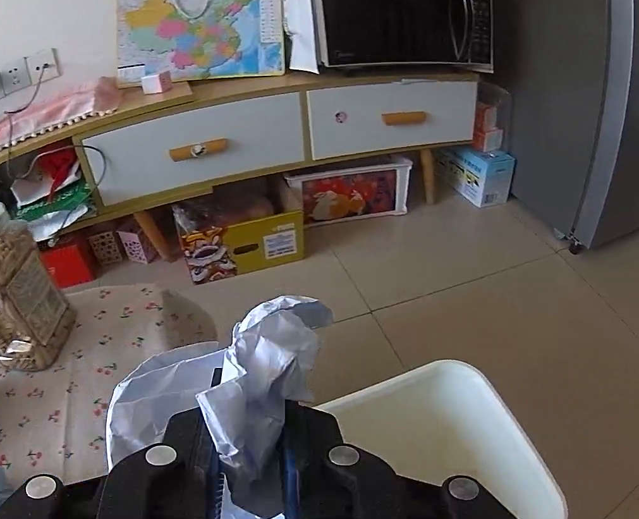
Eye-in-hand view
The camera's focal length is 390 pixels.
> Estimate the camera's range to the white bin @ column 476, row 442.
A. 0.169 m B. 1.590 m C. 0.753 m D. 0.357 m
D.
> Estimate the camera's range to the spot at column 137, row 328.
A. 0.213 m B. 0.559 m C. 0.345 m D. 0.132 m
C.
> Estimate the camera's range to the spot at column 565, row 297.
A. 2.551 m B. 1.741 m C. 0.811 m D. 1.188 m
C.
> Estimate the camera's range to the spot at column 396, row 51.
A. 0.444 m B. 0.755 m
B.
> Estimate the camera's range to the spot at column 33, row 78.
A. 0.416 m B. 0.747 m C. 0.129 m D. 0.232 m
B.
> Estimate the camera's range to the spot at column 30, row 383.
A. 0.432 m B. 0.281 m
B.
